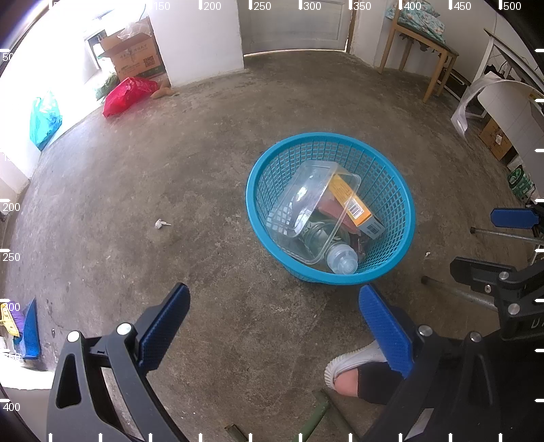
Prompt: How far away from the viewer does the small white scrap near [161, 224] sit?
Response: 0.499 m

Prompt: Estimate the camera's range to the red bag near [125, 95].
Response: 0.718 m

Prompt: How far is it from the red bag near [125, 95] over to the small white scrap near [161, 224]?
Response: 0.843 m

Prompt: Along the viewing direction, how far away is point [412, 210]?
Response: 0.260 m

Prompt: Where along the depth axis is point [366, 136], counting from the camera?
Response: 0.632 m

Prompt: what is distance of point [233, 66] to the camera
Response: 0.833 m

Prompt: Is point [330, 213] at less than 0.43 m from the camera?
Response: yes

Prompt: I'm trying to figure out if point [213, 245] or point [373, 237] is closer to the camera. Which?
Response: point [373, 237]

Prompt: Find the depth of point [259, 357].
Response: 0.371 m

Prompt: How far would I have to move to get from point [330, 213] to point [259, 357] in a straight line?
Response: 0.313 m

